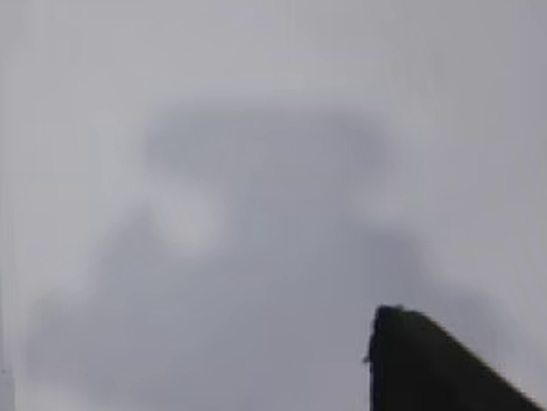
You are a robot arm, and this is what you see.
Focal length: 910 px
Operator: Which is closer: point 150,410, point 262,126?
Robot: point 150,410
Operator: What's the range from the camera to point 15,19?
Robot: 40.7cm
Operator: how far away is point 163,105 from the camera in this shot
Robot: 39.0cm
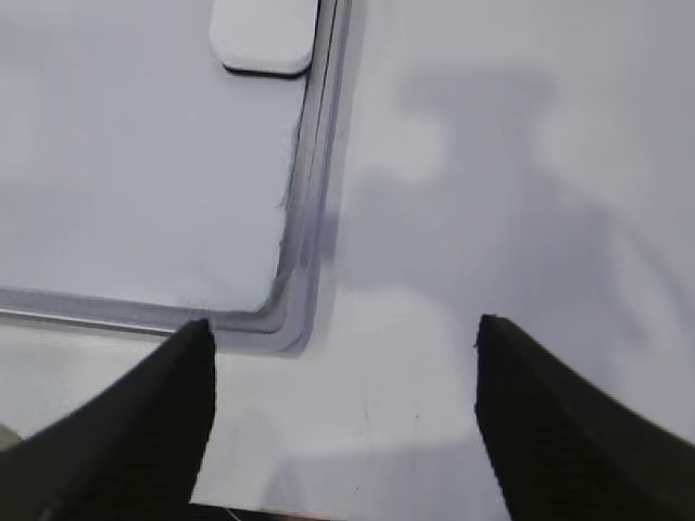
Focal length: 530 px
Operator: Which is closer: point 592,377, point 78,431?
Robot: point 78,431
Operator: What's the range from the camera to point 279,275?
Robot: 28.3cm
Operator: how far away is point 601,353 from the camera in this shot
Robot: 28.9cm
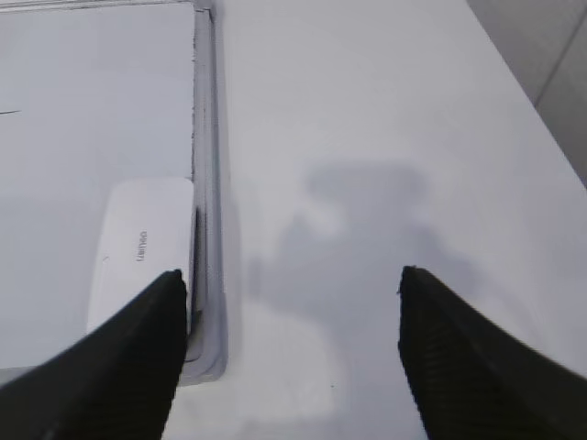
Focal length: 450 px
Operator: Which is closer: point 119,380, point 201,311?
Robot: point 119,380
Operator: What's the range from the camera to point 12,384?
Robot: 7.1cm
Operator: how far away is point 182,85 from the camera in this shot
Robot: 44.5cm
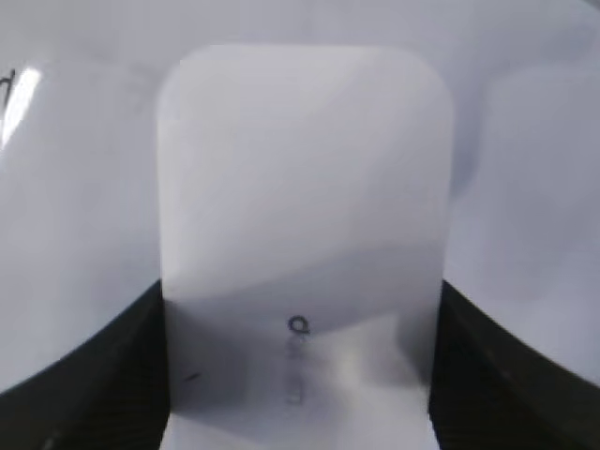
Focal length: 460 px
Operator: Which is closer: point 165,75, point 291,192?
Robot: point 291,192
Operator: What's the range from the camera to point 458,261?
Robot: 24.5cm
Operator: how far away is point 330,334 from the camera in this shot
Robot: 10.0cm
